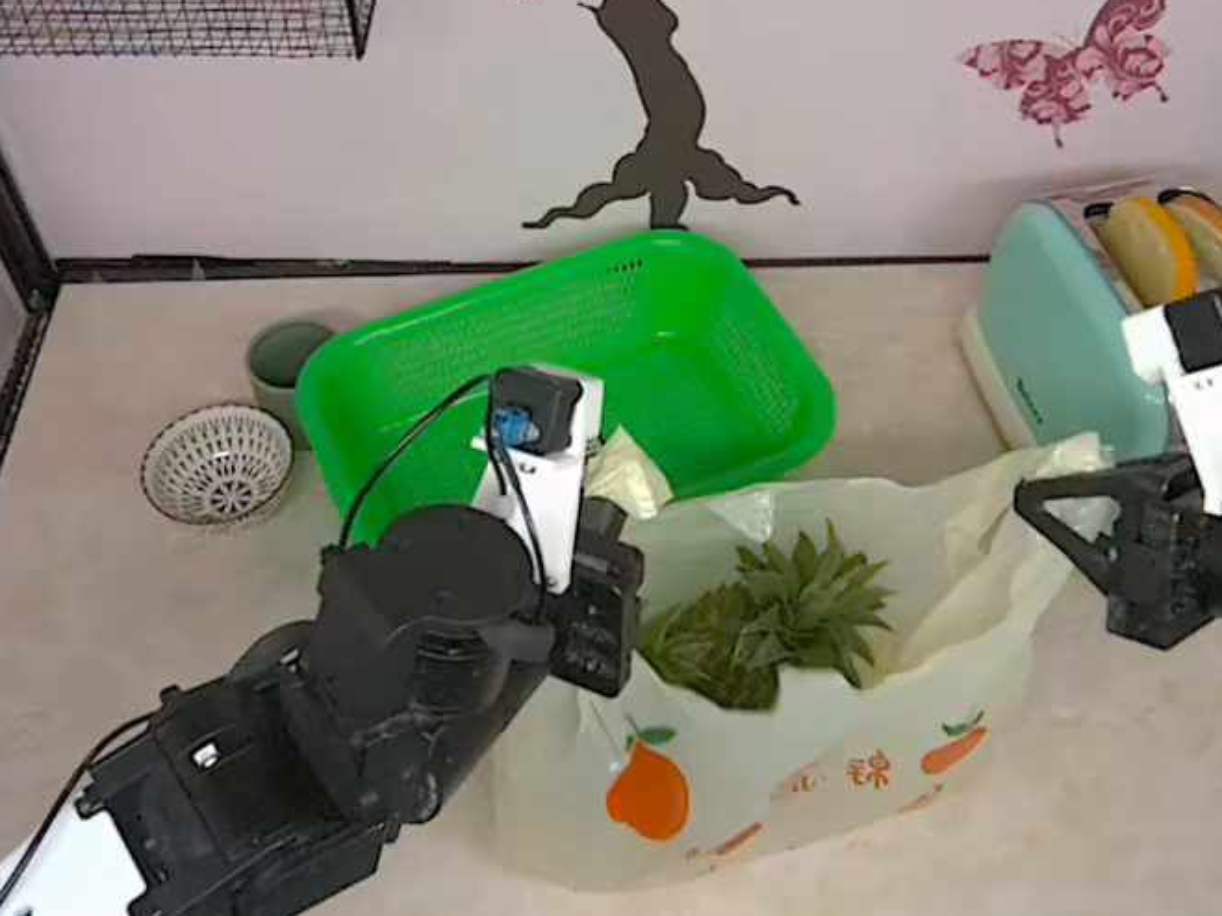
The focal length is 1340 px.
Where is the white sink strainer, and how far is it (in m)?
(210, 462), 1.068 m
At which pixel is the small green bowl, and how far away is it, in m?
(279, 356), 1.080 m
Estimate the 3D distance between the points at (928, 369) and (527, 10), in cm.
45.7
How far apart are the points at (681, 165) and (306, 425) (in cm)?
41.5
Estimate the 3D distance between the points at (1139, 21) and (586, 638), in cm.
79.4
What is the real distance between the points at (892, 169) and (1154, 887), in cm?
63.1
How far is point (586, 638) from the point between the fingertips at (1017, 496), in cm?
22.6
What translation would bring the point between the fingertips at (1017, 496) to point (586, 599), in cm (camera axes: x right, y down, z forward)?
-20.7, 3.7, -8.4
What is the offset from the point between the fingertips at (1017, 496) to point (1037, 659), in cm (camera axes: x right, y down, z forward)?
11.5, 14.5, 33.3
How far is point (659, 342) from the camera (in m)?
1.16
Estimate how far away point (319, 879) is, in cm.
47.3
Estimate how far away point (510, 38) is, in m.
1.10
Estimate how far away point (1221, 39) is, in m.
1.11
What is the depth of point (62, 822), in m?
0.46
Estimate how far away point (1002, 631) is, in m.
0.67
